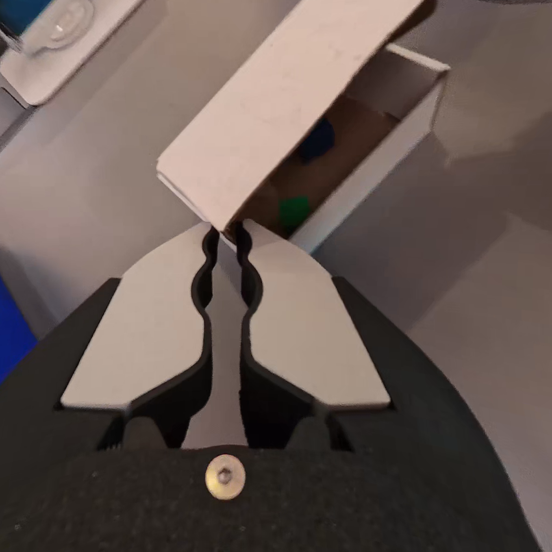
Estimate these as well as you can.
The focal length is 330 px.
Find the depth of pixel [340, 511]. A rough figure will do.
5 centimetres
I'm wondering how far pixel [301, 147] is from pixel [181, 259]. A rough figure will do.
17 centimetres
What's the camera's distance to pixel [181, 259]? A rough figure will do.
10 centimetres
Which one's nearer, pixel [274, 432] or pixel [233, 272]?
pixel [274, 432]
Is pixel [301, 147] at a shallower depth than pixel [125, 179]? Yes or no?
yes
